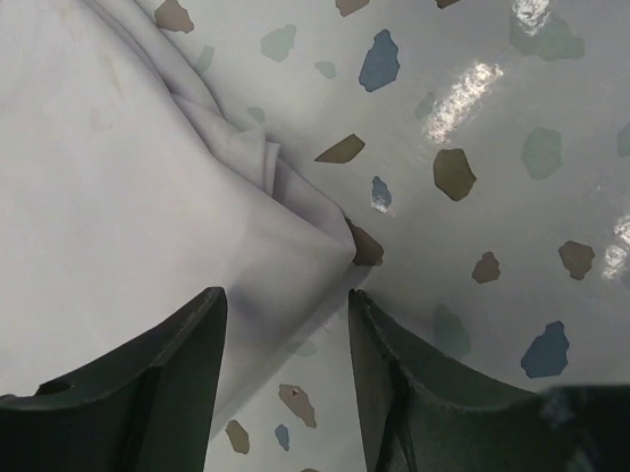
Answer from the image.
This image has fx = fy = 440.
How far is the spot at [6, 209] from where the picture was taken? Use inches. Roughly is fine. 8
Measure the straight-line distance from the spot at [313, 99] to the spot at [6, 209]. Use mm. 158
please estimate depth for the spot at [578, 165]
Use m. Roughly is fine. 0.12
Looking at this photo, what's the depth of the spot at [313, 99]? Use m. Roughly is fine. 0.15
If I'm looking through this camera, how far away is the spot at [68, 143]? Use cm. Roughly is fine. 18
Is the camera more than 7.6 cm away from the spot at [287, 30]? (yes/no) yes
